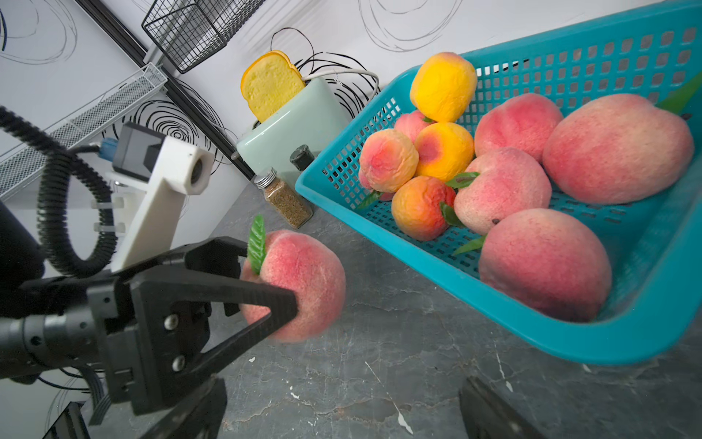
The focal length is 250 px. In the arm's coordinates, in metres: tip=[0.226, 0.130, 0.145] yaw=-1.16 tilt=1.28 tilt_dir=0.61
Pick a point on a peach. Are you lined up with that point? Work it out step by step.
Peach: at (304, 285)
Spot straight below the gripper: (456, 411)
Gap right in the image ~ -0.039 m
Gap up in the image ~ 0.046 m
Image right, in the arm's axes = (cos(yaw), sin(yaw)) = (cos(-1.16), sin(-1.16)) = (0.399, -0.917)
Image up, in the arm's axes = (-sin(yaw), cos(yaw)) = (0.917, 0.399)
Move = gap right * image right + gap up * image up = -0.039 * (0.399, -0.917) + 0.046 * (0.917, 0.399) = (0.027, 0.054) m
New position = tip + move = (0.226, 0.130) + (0.027, 0.054) = (0.253, 0.184) m
Length of the move = sqrt(0.027**2 + 0.054**2) = 0.060 m
Lined up (within 0.02 m)? 0.060 >= 0.02, so no
